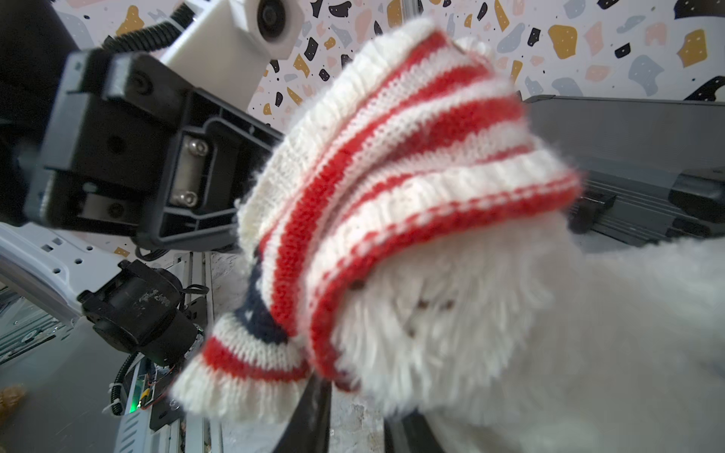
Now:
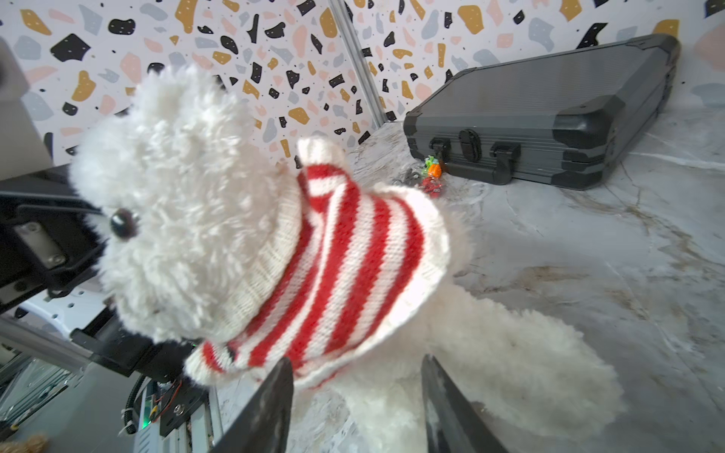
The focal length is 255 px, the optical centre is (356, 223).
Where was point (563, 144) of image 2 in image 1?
[680, 209]
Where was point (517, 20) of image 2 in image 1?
[619, 54]
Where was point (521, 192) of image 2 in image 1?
[598, 247]
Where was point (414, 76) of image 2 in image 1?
hidden
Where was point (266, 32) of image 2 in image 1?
[330, 8]
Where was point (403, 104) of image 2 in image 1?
hidden
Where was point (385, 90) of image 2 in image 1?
hidden
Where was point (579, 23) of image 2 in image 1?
[697, 72]
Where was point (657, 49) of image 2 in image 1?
out of view
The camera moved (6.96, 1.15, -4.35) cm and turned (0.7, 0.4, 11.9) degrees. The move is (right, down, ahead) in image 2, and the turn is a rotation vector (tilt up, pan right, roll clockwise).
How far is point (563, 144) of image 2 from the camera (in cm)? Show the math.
In image 1: (680, 209)
Lens distortion: small
Without the rotation = (680, 209) rotated by (-0.7, -0.4, -11.9) degrees = (665, 147)
Shift in x = 665 - 563 = 102 px
Pixels from centre = 665 - 356 = 309 px
Depth = (focal length * move right - pixels from centre * move ahead) / shift = (255 * 6.96 - 309 * (-4.35)) / 102 = (1774.8 - (-1344.15)) / 102 = 3118.95 / 102 = 30.6 cm
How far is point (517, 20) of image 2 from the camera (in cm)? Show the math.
In image 1: (619, 54)
Lens distortion: small, but non-square pixels can throw off triangulation
Estimated depth ≈ 46.4 cm
